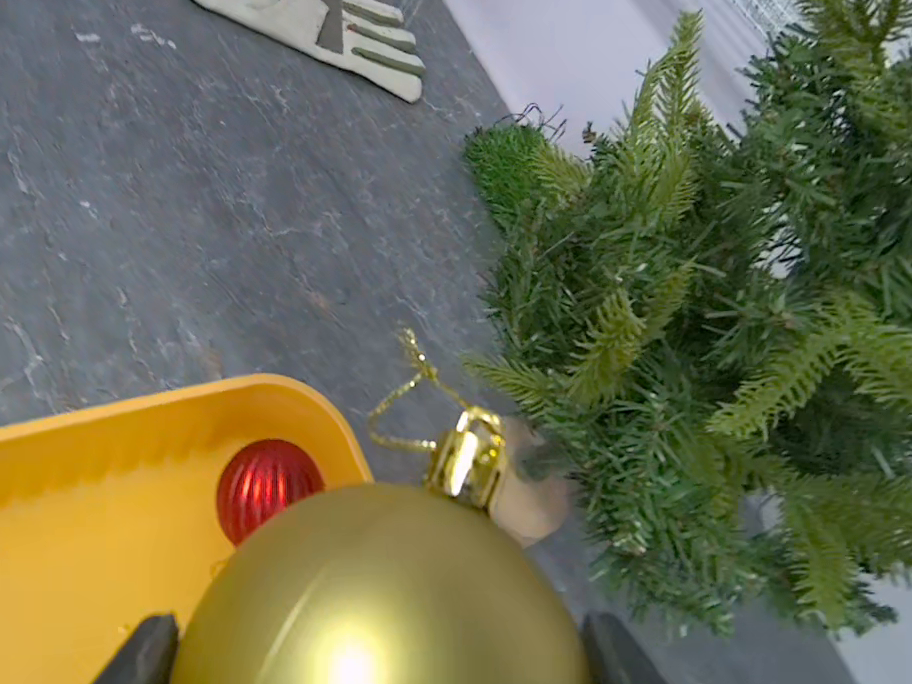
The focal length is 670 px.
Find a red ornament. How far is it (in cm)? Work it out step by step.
Location: (272, 476)
Edge pixels: (218, 511), (306, 452)
Apparent size = √((306 - 218)² + (511 - 452)²) = 106 px
True size ≈ 5.3 cm
Depth = focal length × true size / apparent size = 670 × 5.3 / 106 = 33.5 cm
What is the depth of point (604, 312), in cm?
24.8
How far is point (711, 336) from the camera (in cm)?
27.4
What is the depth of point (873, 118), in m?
0.24
